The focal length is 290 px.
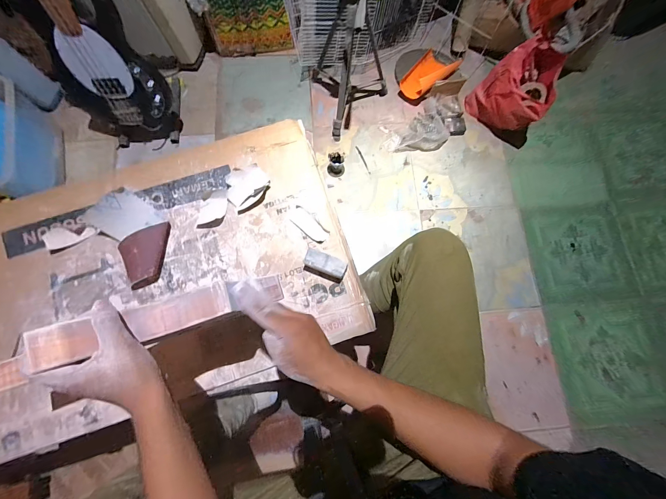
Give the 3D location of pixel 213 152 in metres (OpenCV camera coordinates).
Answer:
(-0.279, -0.227, 0.674)

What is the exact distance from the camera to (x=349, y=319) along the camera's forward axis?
61.1cm

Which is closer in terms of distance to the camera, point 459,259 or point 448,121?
point 459,259

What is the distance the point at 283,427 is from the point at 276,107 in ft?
4.012

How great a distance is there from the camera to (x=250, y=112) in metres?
1.212

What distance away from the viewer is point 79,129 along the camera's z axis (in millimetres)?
1158

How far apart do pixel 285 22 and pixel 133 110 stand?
2.174 feet

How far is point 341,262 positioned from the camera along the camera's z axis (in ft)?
1.986

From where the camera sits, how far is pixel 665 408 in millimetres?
947

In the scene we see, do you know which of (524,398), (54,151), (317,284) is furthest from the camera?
(54,151)

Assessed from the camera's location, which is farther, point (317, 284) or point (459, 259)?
point (317, 284)

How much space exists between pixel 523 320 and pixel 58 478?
157.2 cm

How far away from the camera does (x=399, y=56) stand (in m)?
1.241

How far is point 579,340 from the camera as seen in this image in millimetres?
1036

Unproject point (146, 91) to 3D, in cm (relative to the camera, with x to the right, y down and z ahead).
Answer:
(-62.4, -52.8, 96.5)

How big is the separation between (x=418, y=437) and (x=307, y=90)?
1.292 meters

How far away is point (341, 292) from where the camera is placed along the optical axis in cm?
62.1

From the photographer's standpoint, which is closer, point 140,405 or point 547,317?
point 140,405

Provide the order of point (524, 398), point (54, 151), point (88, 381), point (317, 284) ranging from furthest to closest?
point (54, 151), point (524, 398), point (317, 284), point (88, 381)

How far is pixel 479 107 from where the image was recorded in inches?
46.42

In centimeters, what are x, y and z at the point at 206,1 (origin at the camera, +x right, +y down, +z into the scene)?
(-45.8, -89.8, 104.3)

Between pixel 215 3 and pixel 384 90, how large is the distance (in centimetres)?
70.1

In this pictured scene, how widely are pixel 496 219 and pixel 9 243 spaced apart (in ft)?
4.662
